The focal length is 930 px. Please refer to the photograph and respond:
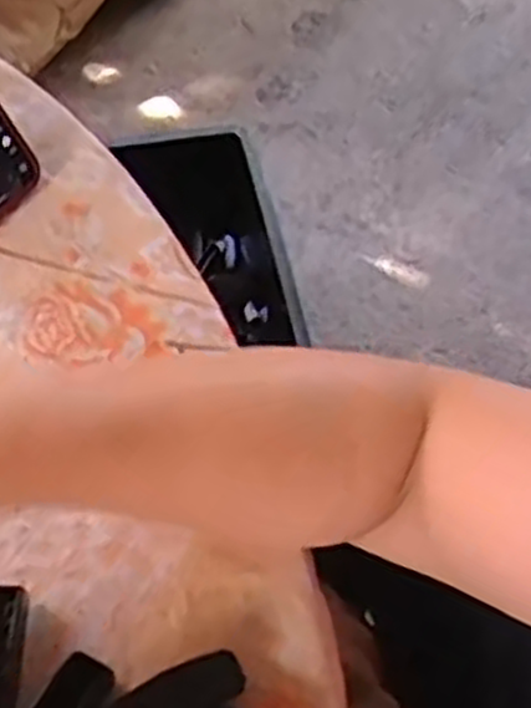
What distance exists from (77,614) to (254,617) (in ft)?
0.223

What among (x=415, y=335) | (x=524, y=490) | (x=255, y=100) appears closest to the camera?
(x=524, y=490)

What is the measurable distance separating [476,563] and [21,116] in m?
0.343

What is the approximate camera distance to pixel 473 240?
149.3 cm

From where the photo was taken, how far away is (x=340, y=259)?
1446 mm

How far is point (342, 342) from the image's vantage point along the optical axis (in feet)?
4.509

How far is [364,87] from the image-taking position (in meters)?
1.601

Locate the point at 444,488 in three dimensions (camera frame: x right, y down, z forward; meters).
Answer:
(0.070, 0.053, 0.363)

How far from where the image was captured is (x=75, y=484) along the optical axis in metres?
0.309

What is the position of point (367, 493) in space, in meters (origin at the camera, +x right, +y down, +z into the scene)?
(0.040, 0.055, 0.366)

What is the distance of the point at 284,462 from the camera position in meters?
0.351

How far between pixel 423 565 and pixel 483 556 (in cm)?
3.4

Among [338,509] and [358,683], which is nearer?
[338,509]

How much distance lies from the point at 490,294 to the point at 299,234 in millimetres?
313

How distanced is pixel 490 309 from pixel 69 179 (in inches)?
40.90

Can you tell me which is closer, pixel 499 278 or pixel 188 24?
pixel 499 278

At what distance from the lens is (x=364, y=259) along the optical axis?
4.755 ft

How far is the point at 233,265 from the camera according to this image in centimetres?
117.6

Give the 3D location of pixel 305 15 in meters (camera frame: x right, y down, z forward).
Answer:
(0.071, -0.600, 1.660)

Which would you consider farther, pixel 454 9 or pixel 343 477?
pixel 454 9

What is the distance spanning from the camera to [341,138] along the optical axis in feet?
5.089

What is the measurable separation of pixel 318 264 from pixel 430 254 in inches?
7.23

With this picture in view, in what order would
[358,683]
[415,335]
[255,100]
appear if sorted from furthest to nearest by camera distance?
[255,100] > [415,335] > [358,683]
